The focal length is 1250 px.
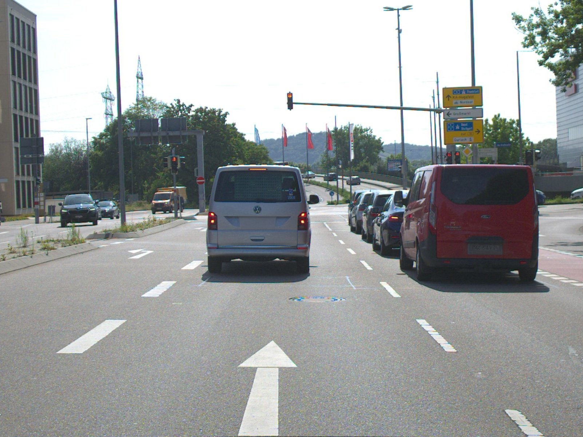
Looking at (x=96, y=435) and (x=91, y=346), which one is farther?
(x=91, y=346)

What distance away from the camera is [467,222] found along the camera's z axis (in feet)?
66.6

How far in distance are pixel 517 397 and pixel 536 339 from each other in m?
3.64

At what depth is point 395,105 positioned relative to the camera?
6222 cm

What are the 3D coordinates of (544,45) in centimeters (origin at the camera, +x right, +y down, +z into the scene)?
(855, -580, 4209)

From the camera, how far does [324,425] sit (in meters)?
8.08

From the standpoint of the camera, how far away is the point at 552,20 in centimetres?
4122

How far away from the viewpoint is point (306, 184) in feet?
70.9

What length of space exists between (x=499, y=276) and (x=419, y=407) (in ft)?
43.2

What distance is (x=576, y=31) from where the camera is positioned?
41.2 meters

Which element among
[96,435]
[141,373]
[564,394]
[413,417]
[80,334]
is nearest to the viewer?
[96,435]

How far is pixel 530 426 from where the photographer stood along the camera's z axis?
8.05 meters

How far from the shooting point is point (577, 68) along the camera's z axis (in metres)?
40.3

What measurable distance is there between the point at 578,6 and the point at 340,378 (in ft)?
99.1

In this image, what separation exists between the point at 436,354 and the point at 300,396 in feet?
8.46

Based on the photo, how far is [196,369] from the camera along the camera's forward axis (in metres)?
10.6

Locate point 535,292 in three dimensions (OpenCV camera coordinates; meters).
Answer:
(3.55, 1.08, 18.09)

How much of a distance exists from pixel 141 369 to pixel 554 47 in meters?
28.0

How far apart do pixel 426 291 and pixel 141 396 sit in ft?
32.6

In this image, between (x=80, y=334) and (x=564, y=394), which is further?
(x=80, y=334)

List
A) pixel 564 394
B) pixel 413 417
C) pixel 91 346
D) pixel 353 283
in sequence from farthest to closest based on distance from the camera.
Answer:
pixel 353 283 → pixel 91 346 → pixel 564 394 → pixel 413 417

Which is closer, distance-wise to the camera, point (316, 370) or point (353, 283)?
point (316, 370)

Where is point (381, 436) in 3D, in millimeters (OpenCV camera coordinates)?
(556, 1338, 7713)
